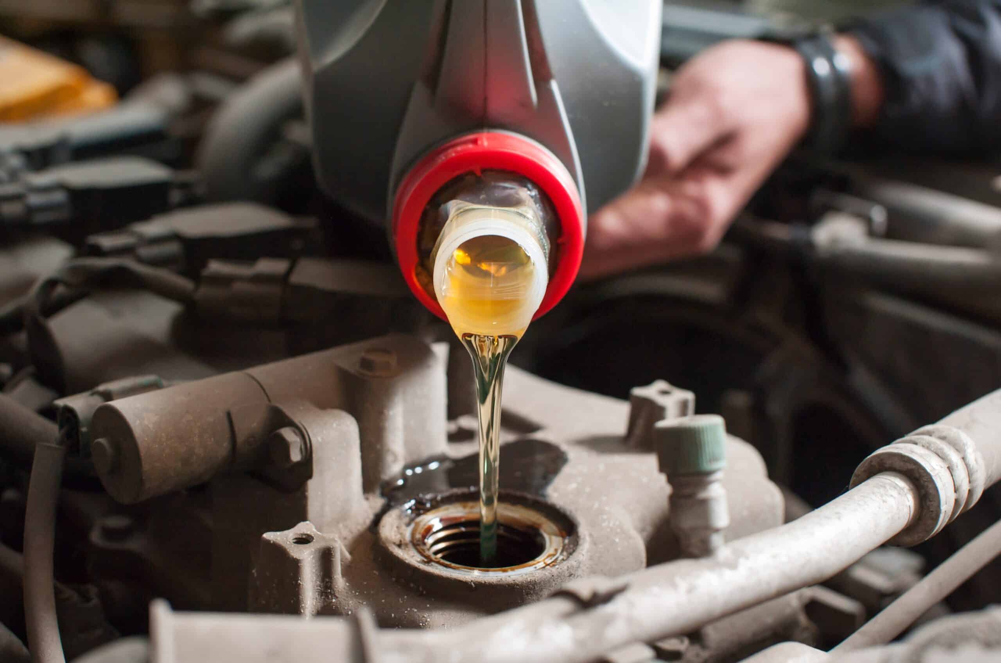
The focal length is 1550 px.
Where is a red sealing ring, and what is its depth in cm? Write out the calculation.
Position in the image: (476, 163)
Edge pixels: (397, 193), (583, 209)
Size in the image = sqrt((583 - 397)**2 + (209 - 193)**2) = 187 px
Real size ~ 5.6 cm
Depth = focal length * real size / size in the image = 1550 * 5.6 / 187 = 46.4 cm
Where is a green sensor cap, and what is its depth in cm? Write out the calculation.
Position in the image: (691, 445)
Edge pixels: (653, 448), (726, 442)
Size in the image = sqrt((726 - 653)**2 + (448 - 442)**2) = 73 px
Real size ~ 2.1 cm
Depth = focal length * real size / size in the image = 1550 * 2.1 / 73 = 44.6 cm
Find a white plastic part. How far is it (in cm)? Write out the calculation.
Position in the image: (497, 229)
Edge pixels: (461, 208), (531, 320)
Size in the image = sqrt((531 - 461)**2 + (320 - 208)**2) = 132 px
Real size ~ 3.8 cm
Depth = focal length * real size / size in the image = 1550 * 3.8 / 132 = 44.6 cm
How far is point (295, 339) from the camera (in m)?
0.570
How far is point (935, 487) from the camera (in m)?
0.423
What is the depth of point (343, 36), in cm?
50.5
